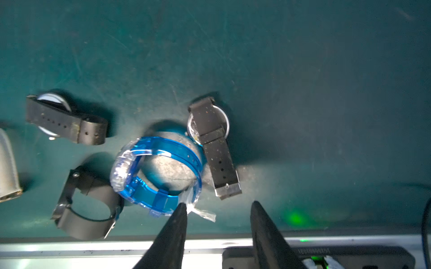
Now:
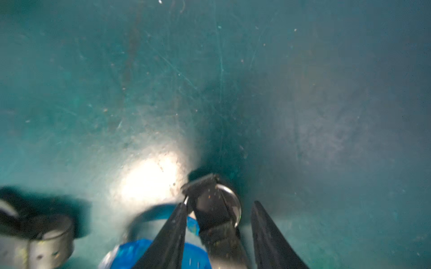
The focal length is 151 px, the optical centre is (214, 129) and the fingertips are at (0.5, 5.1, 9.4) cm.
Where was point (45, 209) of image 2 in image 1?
[87, 110]
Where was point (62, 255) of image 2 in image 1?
[99, 139]
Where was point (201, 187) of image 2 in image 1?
[201, 105]
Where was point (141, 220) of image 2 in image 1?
[155, 129]
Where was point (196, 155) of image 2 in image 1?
[200, 84]
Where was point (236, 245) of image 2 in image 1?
[224, 143]
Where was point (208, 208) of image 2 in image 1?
[206, 120]
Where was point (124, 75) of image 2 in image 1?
[157, 17]
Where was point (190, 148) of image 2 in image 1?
[197, 78]
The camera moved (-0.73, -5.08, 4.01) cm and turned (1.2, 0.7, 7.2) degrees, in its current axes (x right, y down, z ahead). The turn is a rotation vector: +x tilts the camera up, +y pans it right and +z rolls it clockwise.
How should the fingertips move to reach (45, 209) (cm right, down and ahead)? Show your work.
In image 1: (87, 110)
Lens distortion: small, but non-square pixels can throw off triangulation
Depth ≈ 10.6 cm
Right of the camera ≈ -11.9 cm
Down from the camera ≈ 5.2 cm
Offset = (right, down, depth) - fingertips = (-11.9, 5.2, 10.6) - (0.5, 5.1, 9.4) = (-12.4, 0.1, 1.2) cm
Between the fingers? no
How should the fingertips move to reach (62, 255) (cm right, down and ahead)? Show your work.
In image 1: (99, 139)
Lens distortion: small
Corrected for the turn = (99, 139) rotated by (-1.2, -0.7, -7.2) degrees = (98, 157)
Shift in y = 157 - 255 = -98 px
Pixels from centre = 157 - 129 = 28 px
Depth = (focal length * move down - pixels from centre * move ahead) / shift = (151 * (-5.08) - 28 * 4.01) / (-98) = (-767.08 - 112.28) / (-98) = -879.36 / (-98) = 9.0 cm
Right of the camera ≈ -9.0 cm
Down from the camera ≈ 7.0 cm
Offset = (right, down, depth) - fingertips = (-9.0, 7.0, 9.0) - (0.5, 5.1, 9.4) = (-9.5, 1.9, -0.4) cm
Between the fingers? no
